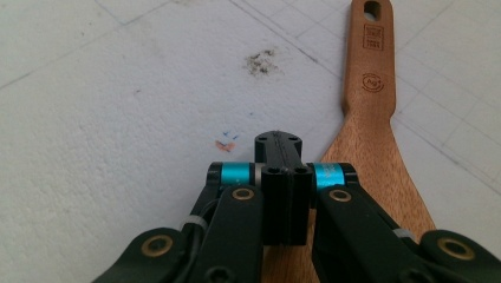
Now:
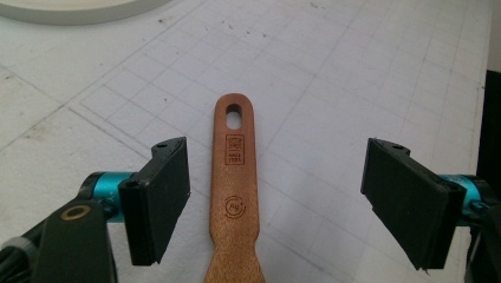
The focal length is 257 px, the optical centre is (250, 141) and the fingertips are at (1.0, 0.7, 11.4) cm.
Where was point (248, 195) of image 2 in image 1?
[387, 76]
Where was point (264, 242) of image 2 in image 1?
[395, 124]
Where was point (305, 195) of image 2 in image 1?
[442, 96]
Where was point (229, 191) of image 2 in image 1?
[367, 69]
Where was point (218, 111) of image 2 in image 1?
[355, 4]
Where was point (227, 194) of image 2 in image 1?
[364, 71]
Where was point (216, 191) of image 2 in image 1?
[353, 67]
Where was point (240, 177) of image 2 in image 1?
[378, 60]
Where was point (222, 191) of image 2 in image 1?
[360, 68]
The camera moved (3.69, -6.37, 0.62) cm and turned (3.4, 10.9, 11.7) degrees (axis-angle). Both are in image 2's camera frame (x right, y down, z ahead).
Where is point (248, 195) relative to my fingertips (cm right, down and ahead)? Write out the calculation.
In image 1: (387, 76)
Lens distortion: small
With the camera's turn undone = (387, 76) rotated by (-3.4, -10.9, -11.7) degrees = (315, 77)
Disparity in y = 77 - 195 = -118 px
Pixels from centre = 77 - 141 = -64 px
Depth = (focal length × move down - pixels from centre × move ahead) / disparity = (257 × (-6.37) - (-64) × 0.62) / (-118) = (-1637.09 - (-39.68)) / (-118) = -1597.41 / (-118) = 13.5 cm
Right of the camera = (x - centre x) × depth / focal length = (248 - 250) × 13.5 / 257 = -0.1 cm
Down from the camera = (y - centre y) × depth / focal length = (195 - 141) × 13.5 / 257 = 2.8 cm
Offset = (right, down, depth) - fingertips = (-0.1, 2.8, 13.5) - (1.0, 0.7, 11.4) = (-1.1, 2.1, 2.1) cm
Between the fingers? no
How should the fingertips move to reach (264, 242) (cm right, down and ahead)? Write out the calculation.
In image 1: (395, 124)
Lens distortion: small
With the camera's turn undone = (395, 124) rotated by (-3.4, -10.9, -11.7) degrees = (332, 118)
Disparity in y = 118 - 242 = -124 px
Pixels from centre = 118 - 141 = -23 px
Depth = (focal length × move down - pixels from centre × move ahead) / disparity = (257 × (-6.37) - (-23) × 0.62) / (-124) = (-1637.09 - (-14.26)) / (-124) = -1622.83 / (-124) = 13.1 cm
Right of the camera = (x - centre x) × depth / focal length = (264 - 250) × 13.1 / 257 = 0.7 cm
Down from the camera = (y - centre y) × depth / focal length = (242 - 141) × 13.1 / 257 = 5.1 cm
Offset = (right, down, depth) - fingertips = (0.7, 5.1, 13.1) - (1.0, 0.7, 11.4) = (-0.3, 4.4, 1.7) cm
Between the fingers? no
